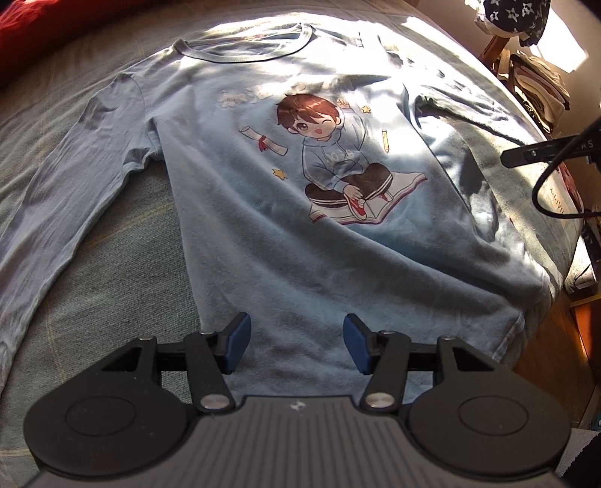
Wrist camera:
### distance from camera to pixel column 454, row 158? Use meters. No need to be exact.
approx. 0.28 m

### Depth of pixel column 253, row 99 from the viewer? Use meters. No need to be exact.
approx. 0.25 m

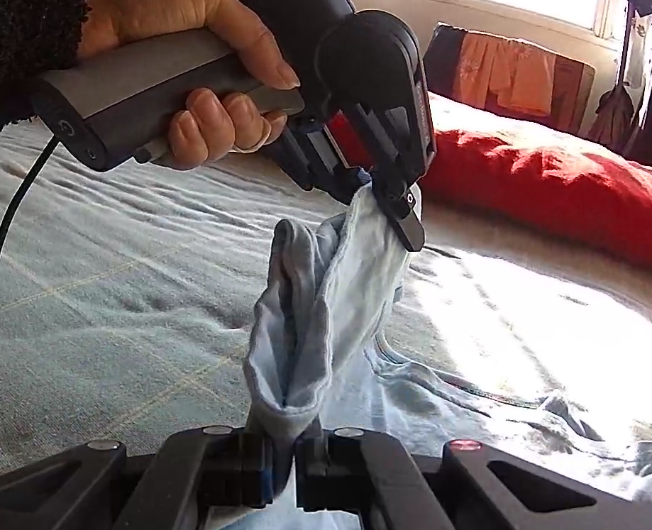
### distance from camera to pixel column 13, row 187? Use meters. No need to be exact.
approx. 0.59 m

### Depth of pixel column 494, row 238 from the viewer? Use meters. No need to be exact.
approx. 0.74 m

